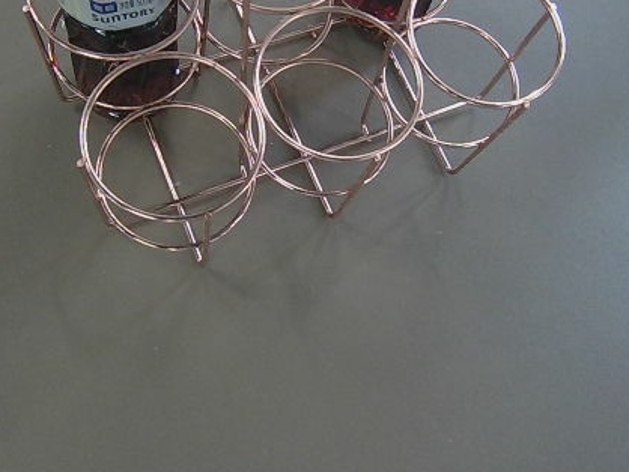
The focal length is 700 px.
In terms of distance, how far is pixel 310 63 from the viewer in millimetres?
464

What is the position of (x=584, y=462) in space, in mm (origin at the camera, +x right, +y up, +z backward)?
(162, -135, -435)

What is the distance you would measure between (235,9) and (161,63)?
106 millimetres

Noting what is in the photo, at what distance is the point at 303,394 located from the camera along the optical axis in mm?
417

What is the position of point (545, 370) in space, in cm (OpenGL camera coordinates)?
(14.3, -8.3, -44.6)

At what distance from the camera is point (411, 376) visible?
43.1cm

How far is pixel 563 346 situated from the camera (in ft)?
1.484

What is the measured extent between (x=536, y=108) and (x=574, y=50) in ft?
0.198

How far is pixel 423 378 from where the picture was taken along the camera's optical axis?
1.417 ft

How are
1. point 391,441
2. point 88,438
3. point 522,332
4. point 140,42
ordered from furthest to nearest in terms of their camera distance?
point 522,332, point 391,441, point 88,438, point 140,42

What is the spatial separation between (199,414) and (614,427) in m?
0.253

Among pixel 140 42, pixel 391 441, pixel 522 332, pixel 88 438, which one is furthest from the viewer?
pixel 522 332

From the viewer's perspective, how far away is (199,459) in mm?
398

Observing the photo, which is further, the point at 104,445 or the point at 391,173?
the point at 391,173

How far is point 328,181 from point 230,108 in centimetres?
8.0

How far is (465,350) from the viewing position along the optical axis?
1.446 feet

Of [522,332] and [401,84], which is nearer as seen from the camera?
[522,332]

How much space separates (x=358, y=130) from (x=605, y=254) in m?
0.183

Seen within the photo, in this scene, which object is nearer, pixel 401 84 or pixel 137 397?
pixel 137 397

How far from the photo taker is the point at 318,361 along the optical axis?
424 mm

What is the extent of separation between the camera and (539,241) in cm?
46.9

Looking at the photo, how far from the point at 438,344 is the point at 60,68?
0.972 feet

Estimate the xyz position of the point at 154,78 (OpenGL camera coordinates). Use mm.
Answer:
(-94, 93, -404)
